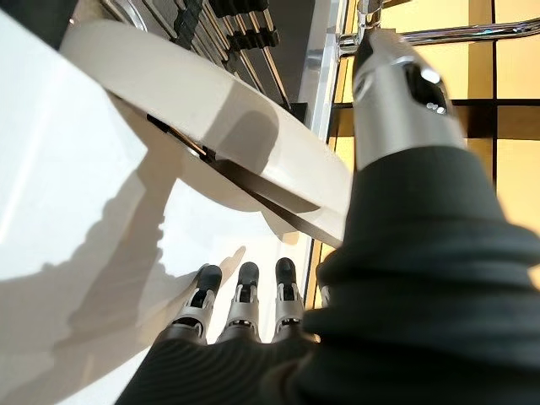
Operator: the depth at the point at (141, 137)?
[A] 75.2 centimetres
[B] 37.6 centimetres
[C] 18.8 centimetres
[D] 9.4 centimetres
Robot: D
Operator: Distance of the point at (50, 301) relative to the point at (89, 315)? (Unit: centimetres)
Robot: 1.5 centimetres.
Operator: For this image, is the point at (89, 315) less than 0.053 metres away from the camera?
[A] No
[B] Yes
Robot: A
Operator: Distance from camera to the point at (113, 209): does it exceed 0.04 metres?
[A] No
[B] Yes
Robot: B
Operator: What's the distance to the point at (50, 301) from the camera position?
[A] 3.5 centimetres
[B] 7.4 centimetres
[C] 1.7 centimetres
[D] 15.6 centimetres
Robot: B
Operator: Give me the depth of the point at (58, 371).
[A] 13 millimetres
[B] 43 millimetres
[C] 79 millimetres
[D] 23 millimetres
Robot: C
